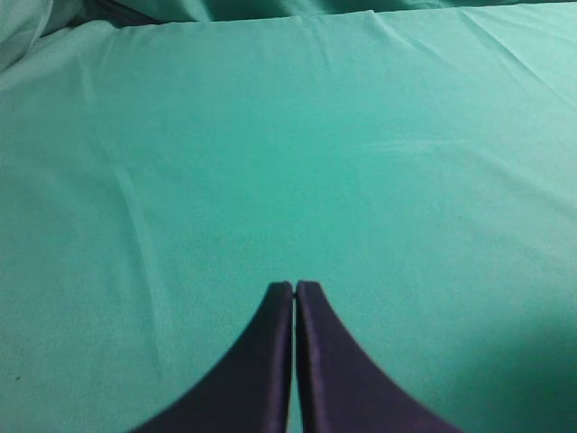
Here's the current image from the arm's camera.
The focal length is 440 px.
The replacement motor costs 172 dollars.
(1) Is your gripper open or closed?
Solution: It looks closed.
(2) I want to know how far the surface at (502, 211) is from the camera. Measure in centimetres. Roughly is fine. Digits only.
Solution: 33
(3) Compute the depth of the green cloth seen at (270, 153) in camera coordinates. Measure in centimetres. Roughly is fine. Digits only.
Solution: 39
(4) The surface at (213, 209) — depth? Measure in centimetres. Roughly is fine. Digits only.
Solution: 34
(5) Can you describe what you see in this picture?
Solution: A green cloth-like covering with a few faint creases fills most of the view, with dark gripper fingers at the bottom and something dark partly visible at the top left.
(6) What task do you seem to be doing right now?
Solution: No clear task is visible.
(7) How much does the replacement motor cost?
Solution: 172 dollars
